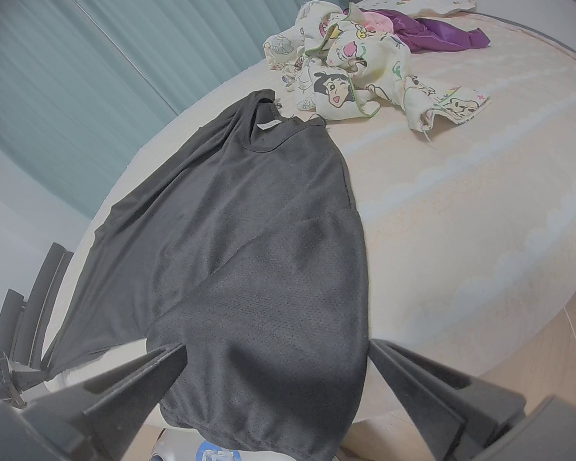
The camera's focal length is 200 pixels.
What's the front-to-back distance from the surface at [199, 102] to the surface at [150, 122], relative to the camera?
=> 0.370m.
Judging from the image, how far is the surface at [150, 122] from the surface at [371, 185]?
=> 1.865m.
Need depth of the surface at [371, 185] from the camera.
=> 0.140m.
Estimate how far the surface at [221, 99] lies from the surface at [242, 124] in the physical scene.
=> 0.540m.
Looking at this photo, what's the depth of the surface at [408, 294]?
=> 0.091m.
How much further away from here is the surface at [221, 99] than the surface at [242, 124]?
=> 0.382m.
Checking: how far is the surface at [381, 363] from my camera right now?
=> 0.072m.
